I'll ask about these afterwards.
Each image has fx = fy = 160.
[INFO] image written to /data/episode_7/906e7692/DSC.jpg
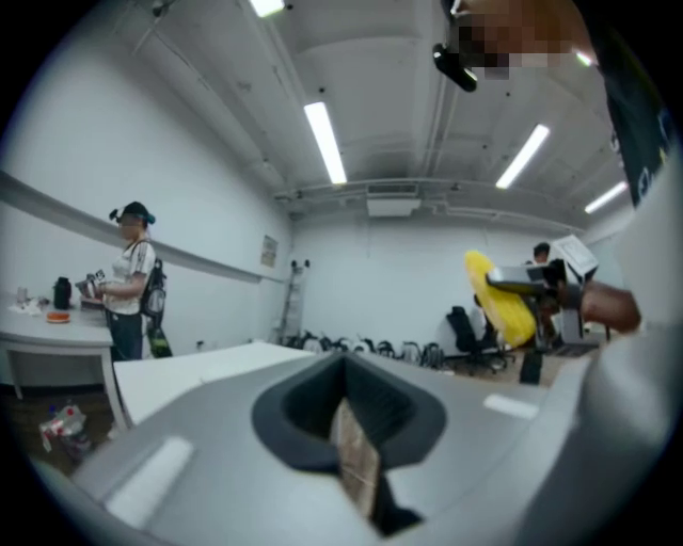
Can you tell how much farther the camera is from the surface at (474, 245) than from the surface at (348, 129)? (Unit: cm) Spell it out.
one hundred five centimetres
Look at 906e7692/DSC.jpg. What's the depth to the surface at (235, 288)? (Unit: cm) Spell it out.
two hundred twenty-two centimetres
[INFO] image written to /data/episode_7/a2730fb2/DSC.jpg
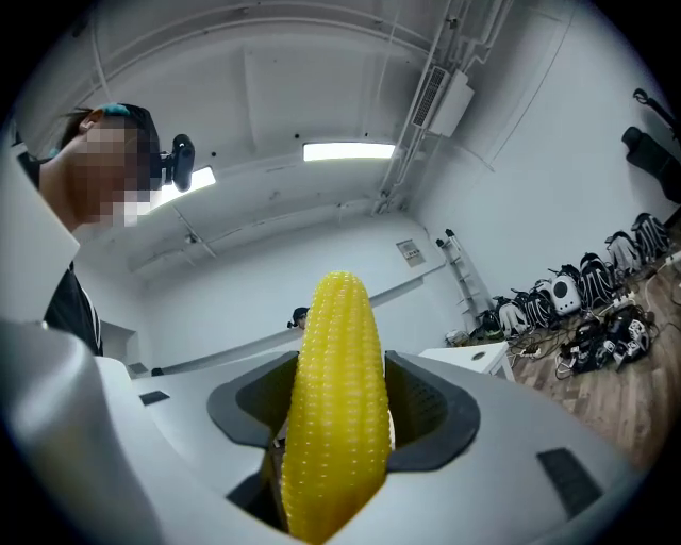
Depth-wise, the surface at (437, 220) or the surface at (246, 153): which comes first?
the surface at (246, 153)
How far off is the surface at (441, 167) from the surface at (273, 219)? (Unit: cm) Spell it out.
three hundred seven centimetres
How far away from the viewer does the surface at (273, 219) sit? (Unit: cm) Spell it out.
two hundred thirty-two centimetres
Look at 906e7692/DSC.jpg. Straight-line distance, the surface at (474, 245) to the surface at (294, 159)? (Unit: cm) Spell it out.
four hundred centimetres
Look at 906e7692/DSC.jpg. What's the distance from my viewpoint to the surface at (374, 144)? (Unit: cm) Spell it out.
two hundred fifteen centimetres
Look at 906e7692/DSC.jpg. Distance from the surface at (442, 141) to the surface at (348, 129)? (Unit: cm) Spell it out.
one hundred forty-seven centimetres
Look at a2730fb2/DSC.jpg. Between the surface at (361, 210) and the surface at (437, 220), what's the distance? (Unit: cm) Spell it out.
one hundred fifty-seven centimetres
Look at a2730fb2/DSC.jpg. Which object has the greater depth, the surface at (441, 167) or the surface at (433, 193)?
the surface at (433, 193)
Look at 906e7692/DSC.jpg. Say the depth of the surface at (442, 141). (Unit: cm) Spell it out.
one hundred eighty-five centimetres
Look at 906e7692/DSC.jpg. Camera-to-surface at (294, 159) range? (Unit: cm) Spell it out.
two hundred thirty-one centimetres
